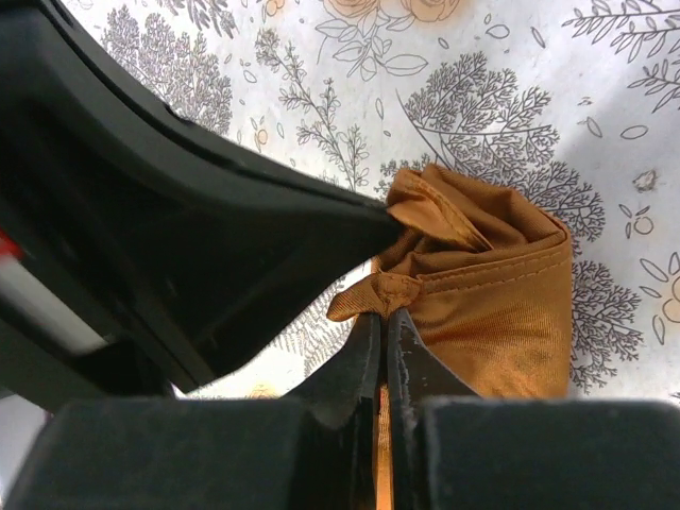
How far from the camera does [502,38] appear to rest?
159 millimetres

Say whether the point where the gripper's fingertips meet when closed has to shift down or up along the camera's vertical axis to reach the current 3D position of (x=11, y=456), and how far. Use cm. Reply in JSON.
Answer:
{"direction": "down", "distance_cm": 26.8}

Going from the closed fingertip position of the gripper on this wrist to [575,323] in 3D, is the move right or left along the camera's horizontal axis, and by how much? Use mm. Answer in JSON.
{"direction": "right", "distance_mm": 69}

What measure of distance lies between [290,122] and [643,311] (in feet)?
0.577

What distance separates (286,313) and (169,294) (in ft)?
0.151

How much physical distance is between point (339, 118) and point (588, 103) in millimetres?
107

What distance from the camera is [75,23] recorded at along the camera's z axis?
0.102 meters

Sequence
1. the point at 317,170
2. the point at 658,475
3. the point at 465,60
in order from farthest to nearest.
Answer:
the point at 317,170
the point at 465,60
the point at 658,475

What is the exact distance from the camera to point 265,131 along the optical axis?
0.807 ft

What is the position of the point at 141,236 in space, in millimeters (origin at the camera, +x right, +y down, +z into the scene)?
(-41, -4, 101)

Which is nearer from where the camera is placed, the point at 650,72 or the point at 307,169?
the point at 650,72

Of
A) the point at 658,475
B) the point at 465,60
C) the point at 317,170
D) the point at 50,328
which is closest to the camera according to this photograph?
the point at 658,475

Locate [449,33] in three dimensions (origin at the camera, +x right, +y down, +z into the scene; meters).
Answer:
(0.042, -0.084, 0.171)

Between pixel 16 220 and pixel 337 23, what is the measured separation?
0.563 ft

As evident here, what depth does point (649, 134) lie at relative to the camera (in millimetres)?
132

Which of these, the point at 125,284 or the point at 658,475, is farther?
the point at 125,284

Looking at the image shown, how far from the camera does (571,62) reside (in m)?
0.145

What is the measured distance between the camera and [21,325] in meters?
0.083

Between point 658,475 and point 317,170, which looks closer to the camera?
point 658,475

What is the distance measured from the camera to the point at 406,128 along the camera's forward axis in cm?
18.9

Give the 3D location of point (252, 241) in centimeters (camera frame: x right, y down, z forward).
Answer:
(-2.3, -0.3, 12.4)

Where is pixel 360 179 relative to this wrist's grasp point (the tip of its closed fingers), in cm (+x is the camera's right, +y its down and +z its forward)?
(-0.5, -5.4, 6.0)

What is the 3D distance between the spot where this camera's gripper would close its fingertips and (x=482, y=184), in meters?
0.060

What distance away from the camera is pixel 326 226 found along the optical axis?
13.7cm

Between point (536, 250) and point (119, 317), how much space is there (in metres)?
0.113

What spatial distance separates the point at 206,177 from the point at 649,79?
0.431 ft

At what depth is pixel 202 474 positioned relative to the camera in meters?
0.031
